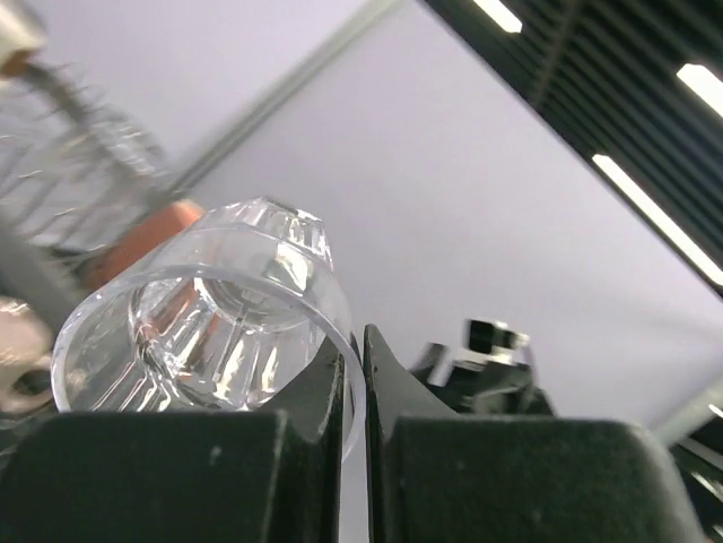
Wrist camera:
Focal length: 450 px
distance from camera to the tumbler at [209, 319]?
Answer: 18 cm.
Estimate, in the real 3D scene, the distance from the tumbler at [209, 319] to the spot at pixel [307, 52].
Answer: 95 cm.
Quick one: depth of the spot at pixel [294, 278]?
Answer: 13 cm.
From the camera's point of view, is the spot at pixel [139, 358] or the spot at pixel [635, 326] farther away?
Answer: The spot at pixel [635, 326].
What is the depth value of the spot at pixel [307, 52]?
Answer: 97 cm.
